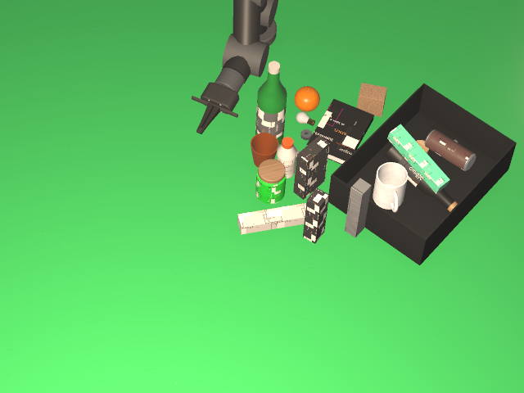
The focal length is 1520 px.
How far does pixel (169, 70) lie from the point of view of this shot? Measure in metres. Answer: Roughly 4.19 m.
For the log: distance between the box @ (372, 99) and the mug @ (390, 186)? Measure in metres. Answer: Roughly 0.25 m.
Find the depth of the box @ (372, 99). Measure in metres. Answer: Roughly 4.08 m.
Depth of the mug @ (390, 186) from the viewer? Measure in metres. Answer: Roughly 3.99 m.
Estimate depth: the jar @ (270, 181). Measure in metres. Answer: Roughly 3.87 m.
